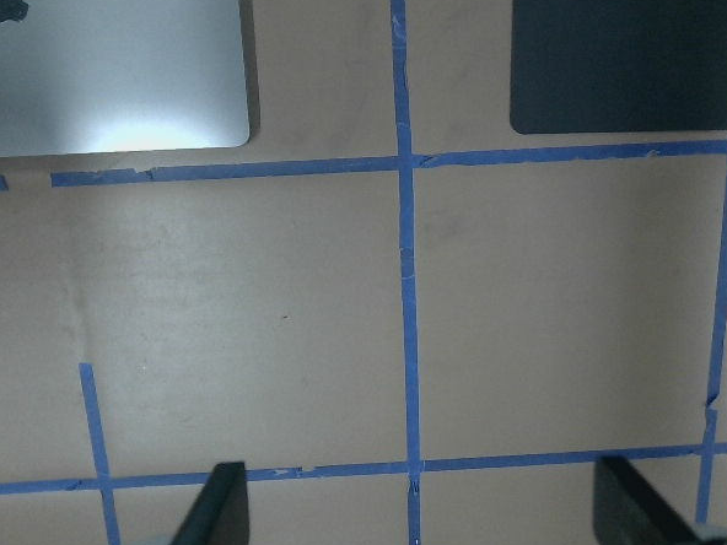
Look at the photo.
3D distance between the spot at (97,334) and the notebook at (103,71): 19.1 cm
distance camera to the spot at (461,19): 38.2 cm
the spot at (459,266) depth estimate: 42.3 cm
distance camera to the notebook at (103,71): 38.6 cm
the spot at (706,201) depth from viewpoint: 41.1 cm
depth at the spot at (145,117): 39.3 cm
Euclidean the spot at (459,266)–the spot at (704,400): 23.0 cm
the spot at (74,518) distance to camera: 47.1 cm
